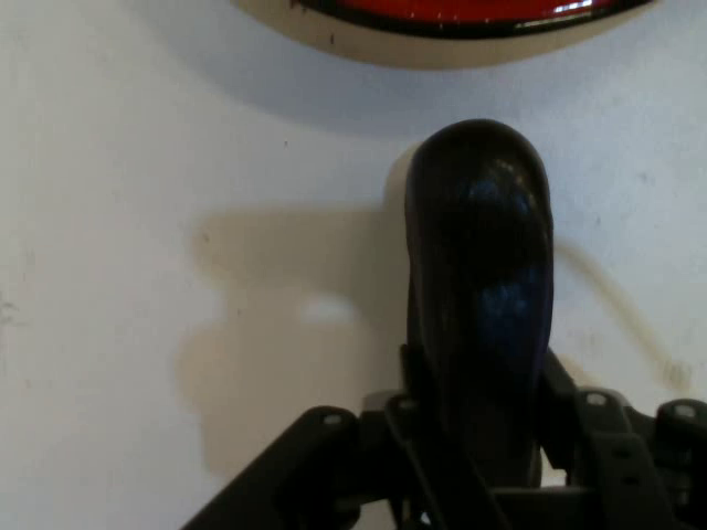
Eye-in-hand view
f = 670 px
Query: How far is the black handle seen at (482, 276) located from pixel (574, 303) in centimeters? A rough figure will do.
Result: Roughly 8 cm in a straight line.
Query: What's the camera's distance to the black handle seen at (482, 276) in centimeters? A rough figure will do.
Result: Somewhere near 16 cm.
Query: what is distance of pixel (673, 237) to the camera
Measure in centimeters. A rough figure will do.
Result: Roughly 22 cm.
